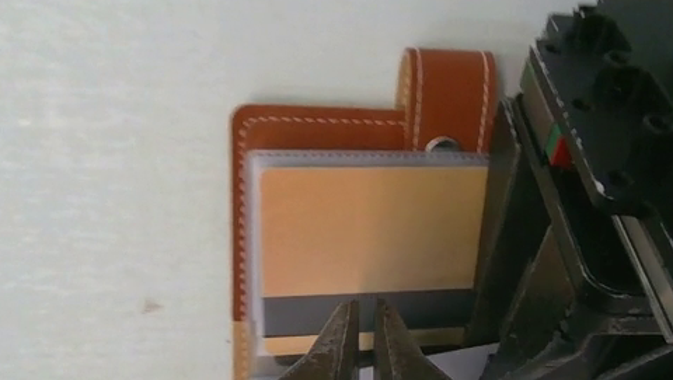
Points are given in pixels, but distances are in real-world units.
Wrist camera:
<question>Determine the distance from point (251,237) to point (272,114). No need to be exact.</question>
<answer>Estimated: 3 centimeters.</answer>
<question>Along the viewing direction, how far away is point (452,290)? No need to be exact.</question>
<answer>I'd estimate 16 centimeters.</answer>
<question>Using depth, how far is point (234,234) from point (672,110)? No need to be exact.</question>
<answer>Best guess: 11 centimeters.</answer>
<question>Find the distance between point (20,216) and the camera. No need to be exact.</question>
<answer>Its depth is about 16 centimeters.</answer>
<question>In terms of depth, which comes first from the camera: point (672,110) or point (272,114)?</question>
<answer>The closer one is point (672,110).</answer>
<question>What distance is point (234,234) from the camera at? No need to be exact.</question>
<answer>The depth is 16 centimeters.</answer>
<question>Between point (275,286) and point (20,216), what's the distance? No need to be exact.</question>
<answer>Around 7 centimeters.</answer>
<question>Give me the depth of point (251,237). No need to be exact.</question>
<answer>16 centimeters from the camera.</answer>
